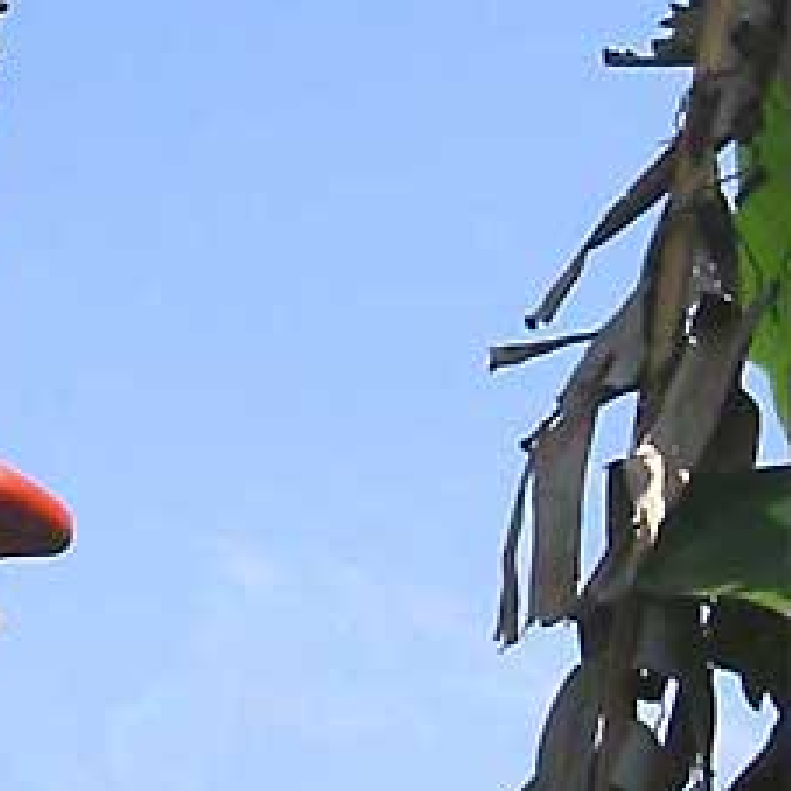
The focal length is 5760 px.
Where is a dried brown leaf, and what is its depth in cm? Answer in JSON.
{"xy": [610, 229], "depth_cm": 315.3}
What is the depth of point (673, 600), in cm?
298.7
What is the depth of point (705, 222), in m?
3.055
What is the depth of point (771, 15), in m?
3.100
